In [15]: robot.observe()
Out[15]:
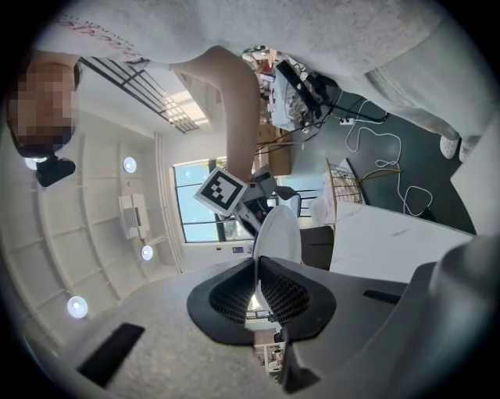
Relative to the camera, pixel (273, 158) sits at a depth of 2.9 m.
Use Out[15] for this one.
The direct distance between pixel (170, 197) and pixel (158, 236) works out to 1.9 m.
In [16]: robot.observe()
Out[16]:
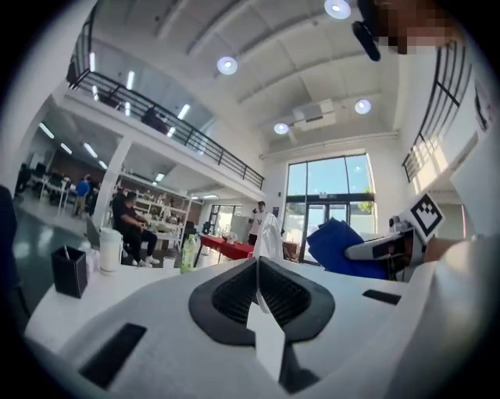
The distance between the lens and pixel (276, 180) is 5.6 m.
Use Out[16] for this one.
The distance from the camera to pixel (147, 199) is 2.3 m.
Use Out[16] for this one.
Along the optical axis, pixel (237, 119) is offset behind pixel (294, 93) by 1.0 m.
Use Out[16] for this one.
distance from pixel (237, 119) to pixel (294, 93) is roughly 2.6 m
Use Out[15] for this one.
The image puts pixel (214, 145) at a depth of 4.3 m.
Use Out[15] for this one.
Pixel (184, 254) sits 4.8 m from the camera.
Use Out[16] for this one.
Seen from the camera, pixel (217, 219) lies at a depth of 7.4 m.
